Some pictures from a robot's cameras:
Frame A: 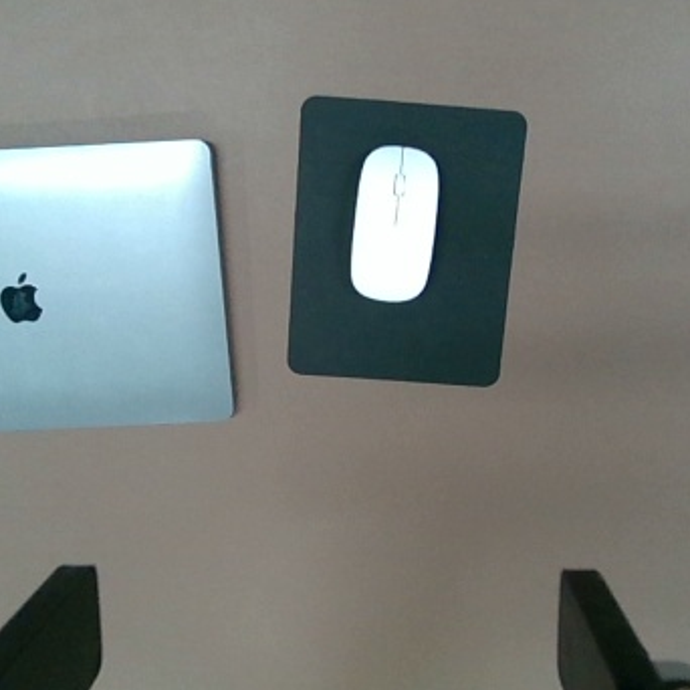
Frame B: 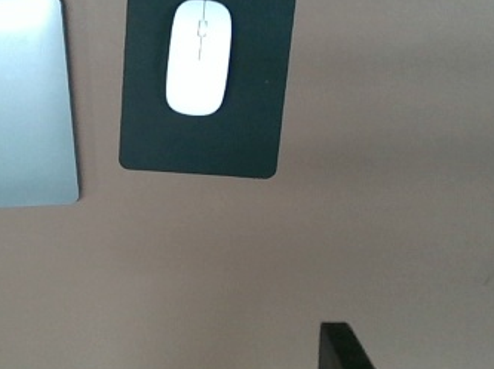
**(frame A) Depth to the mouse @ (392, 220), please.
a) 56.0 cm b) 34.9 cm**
a

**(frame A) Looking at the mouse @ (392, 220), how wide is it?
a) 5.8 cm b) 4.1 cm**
a

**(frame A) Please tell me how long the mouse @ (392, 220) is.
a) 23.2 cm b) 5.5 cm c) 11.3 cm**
c

